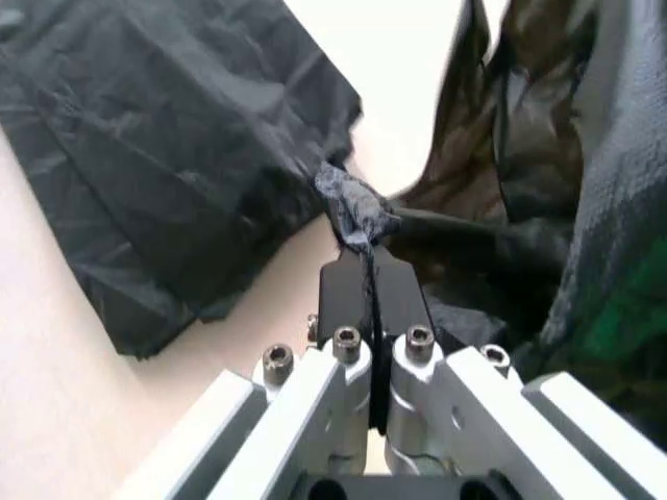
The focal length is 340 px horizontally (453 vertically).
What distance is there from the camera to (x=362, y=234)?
0.137 meters

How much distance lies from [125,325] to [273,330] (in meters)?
0.157

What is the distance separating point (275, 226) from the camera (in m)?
0.382

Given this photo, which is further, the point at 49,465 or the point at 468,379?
the point at 49,465

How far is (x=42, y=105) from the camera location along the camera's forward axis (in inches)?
12.78

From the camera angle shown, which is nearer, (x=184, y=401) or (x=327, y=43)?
(x=184, y=401)

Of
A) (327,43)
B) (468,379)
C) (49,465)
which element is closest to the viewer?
(468,379)

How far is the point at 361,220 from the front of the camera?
141mm

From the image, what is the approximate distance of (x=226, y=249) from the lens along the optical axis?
1.181 feet

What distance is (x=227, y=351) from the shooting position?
38.9 cm

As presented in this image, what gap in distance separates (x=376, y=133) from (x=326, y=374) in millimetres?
465

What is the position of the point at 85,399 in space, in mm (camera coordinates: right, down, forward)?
(-239, 106, 329)

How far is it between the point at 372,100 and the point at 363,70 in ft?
0.127

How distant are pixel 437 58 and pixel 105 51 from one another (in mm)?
491

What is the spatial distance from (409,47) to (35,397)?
59.8 cm

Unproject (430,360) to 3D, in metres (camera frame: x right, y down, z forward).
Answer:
(0.026, 0.021, 0.090)

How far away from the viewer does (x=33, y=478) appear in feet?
0.997

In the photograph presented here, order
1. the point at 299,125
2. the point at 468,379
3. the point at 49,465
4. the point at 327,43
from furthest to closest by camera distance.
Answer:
the point at 327,43 > the point at 299,125 > the point at 49,465 > the point at 468,379

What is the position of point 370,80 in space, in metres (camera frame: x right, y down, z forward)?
(0.060, -0.201, 0.522)

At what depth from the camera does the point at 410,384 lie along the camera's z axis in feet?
0.289

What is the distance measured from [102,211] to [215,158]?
117mm

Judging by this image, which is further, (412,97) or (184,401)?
(412,97)

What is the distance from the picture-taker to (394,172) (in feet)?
1.676
